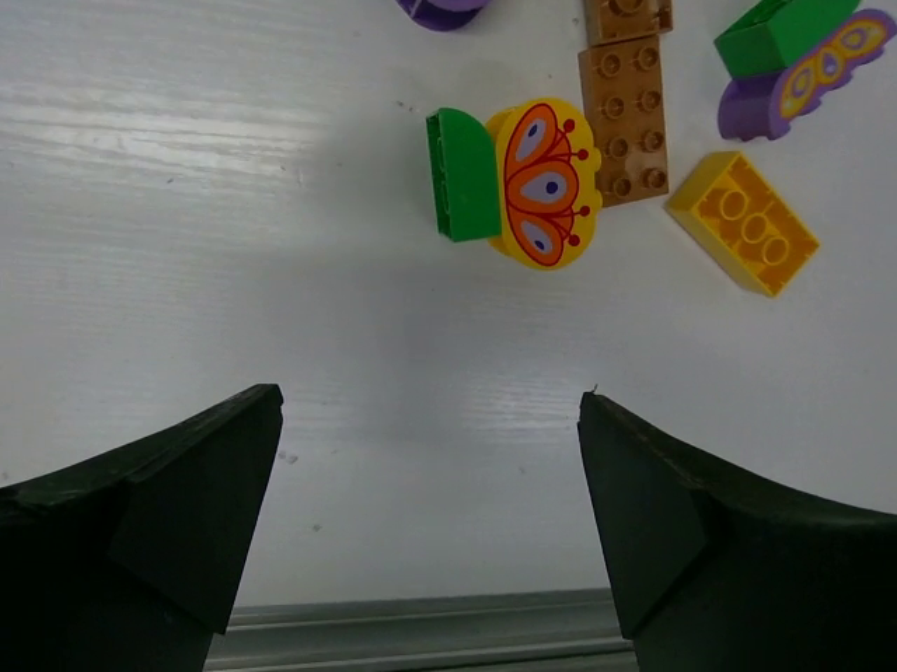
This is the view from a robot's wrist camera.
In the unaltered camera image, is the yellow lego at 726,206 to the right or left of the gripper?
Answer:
right
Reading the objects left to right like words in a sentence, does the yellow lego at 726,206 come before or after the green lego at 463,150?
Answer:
after
